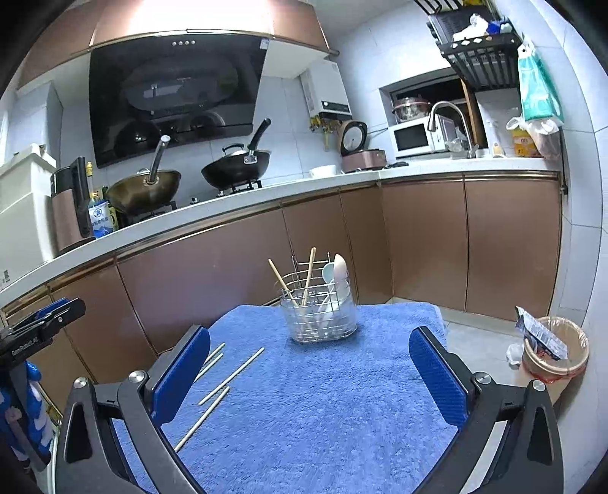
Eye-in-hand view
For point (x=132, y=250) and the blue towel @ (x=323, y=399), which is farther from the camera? Point (x=132, y=250) is further away.
